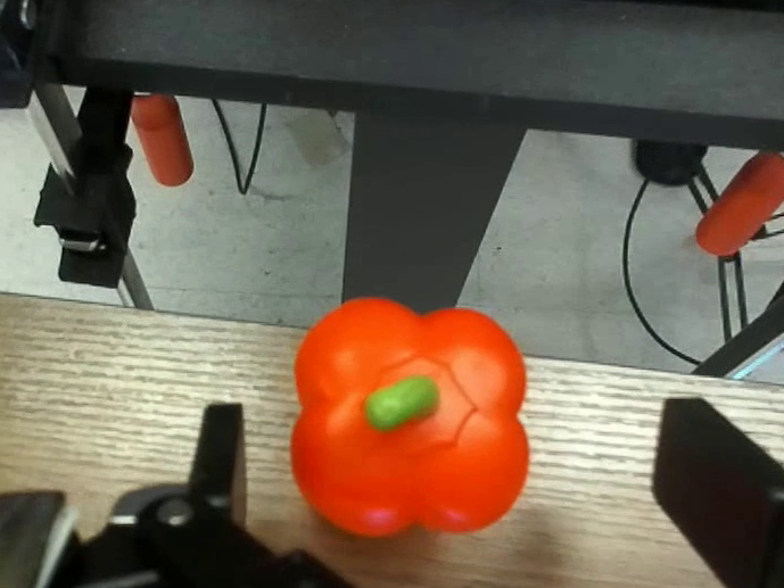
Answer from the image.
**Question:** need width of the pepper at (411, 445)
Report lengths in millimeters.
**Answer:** 41 mm

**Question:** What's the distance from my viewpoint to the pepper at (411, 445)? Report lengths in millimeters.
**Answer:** 153 mm

